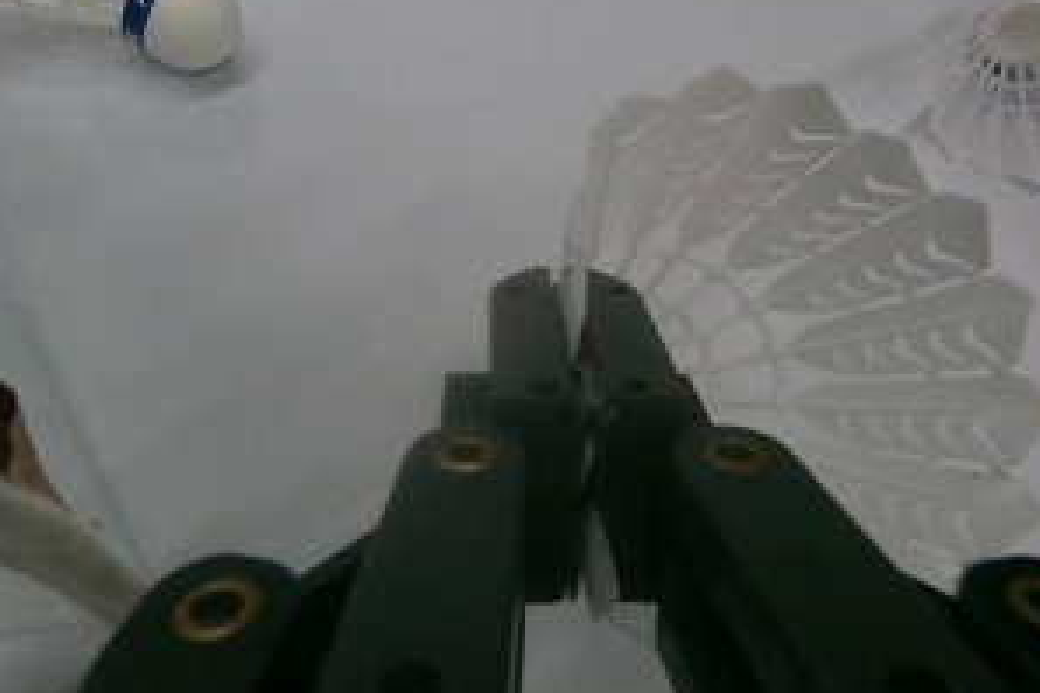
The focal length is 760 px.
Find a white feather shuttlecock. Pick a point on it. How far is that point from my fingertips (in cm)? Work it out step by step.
Where the fingertips would meet: pixel (548, 337), depth ≈ 11.4 cm
White feather shuttlecock: pixel (842, 320), depth ≈ 15.1 cm
Ahead = object depth - fingertip depth = 15.1 - 11.4 = 3.7 cm
Right of the fingertips ≈ 6.2 cm
Down from the fingertips ≈ -0.1 cm
Total distance = sqrt(ahead^2 + right^2 + down^2) = sqrt(3.7^2 + 6.2^2 + (-0.1)^2) = 7.2 cm
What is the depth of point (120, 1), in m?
0.183
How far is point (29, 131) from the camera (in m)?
0.183
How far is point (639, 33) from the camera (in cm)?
24.3
